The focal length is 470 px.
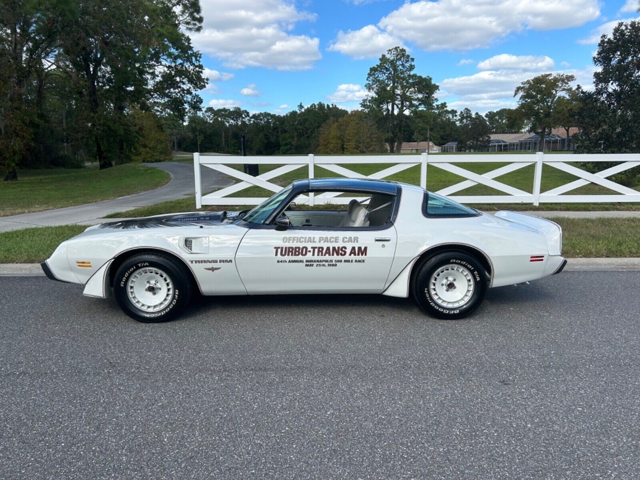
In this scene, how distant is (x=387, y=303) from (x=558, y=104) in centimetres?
6993

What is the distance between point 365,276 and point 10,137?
27.1 metres

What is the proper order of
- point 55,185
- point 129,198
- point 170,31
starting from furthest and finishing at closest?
point 170,31 → point 55,185 → point 129,198

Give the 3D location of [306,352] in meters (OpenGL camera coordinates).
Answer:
(-0.12, -0.94, -3.89)

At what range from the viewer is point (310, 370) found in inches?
140

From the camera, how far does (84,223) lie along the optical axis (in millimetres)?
10172

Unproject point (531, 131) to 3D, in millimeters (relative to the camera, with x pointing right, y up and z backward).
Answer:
(35215, 18024, -77625)

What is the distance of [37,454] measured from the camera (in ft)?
8.46

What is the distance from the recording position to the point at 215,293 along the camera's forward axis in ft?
15.2

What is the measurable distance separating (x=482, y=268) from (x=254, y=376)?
247 centimetres

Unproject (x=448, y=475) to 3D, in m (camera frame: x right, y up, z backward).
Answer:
(0.66, -1.22, -2.42)

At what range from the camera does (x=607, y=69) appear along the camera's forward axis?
1583cm

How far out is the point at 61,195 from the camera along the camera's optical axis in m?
17.9

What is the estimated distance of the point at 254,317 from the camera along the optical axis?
4.75 m

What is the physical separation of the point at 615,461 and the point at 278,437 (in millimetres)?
1849

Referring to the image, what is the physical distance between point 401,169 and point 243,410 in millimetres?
9004

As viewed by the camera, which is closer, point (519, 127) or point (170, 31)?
point (170, 31)

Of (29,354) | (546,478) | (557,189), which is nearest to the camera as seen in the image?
(546,478)

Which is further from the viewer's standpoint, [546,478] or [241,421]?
[241,421]

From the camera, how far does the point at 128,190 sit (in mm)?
19328

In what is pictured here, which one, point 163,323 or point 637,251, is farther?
point 637,251

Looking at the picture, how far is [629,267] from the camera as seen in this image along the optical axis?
6645 mm

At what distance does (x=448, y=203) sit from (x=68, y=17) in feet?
76.2
